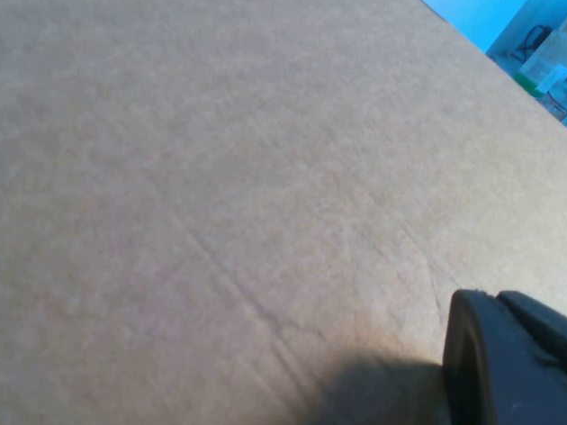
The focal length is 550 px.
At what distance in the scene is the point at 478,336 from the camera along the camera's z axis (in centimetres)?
9.5

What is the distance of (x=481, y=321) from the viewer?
98mm

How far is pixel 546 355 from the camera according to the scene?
90 mm

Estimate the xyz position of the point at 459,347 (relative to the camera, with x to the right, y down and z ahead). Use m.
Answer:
(0.034, 0.026, 0.106)

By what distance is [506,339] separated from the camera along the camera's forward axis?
94 mm

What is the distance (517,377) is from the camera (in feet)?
0.273

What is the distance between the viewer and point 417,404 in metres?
0.114

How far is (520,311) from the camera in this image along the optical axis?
102 millimetres

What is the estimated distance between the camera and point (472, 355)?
0.314ft

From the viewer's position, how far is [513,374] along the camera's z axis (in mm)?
84
